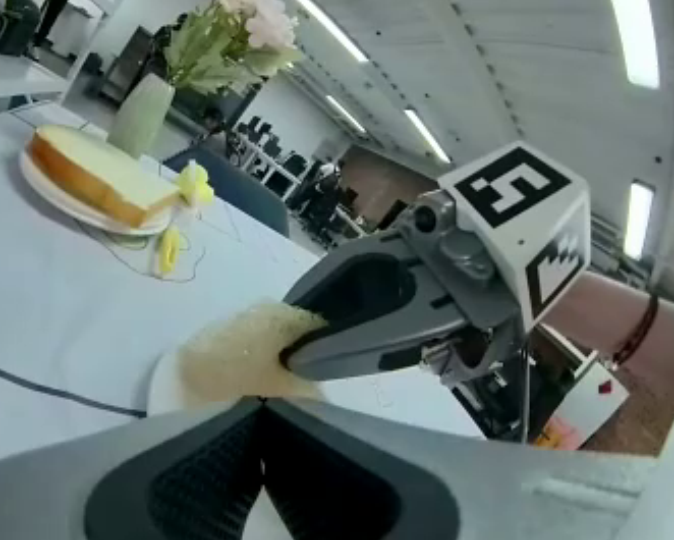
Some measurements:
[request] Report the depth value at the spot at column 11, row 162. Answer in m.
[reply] 0.159 m
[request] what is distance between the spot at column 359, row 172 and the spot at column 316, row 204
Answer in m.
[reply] 0.930 m
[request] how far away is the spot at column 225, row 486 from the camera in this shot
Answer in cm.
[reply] 7.8 cm
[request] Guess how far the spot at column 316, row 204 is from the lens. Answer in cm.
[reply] 478.6 cm
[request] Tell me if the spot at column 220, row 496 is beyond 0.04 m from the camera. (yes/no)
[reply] yes
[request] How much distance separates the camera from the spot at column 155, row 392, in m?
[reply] 0.128 m
